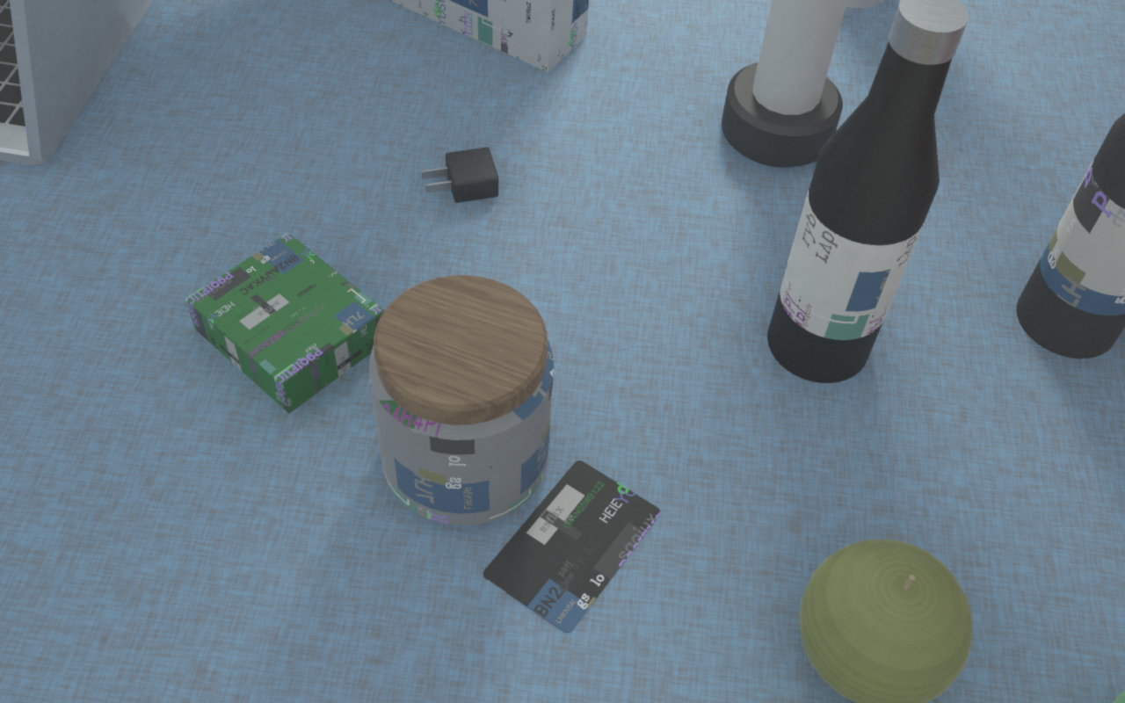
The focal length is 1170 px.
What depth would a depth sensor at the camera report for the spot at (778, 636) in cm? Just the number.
57.3
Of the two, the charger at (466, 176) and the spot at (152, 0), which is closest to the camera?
charger at (466, 176)
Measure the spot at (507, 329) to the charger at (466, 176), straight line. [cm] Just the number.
21.4
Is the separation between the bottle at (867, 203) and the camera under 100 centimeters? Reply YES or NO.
YES
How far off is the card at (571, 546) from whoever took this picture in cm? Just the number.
59.7
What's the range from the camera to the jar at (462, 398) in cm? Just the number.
52.4
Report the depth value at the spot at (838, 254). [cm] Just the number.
59.1
